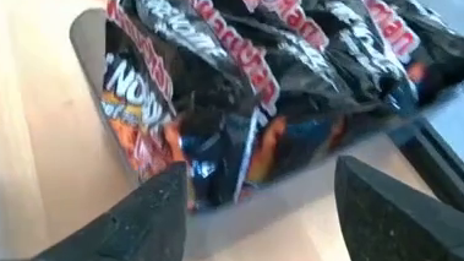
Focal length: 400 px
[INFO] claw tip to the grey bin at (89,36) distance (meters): 0.250
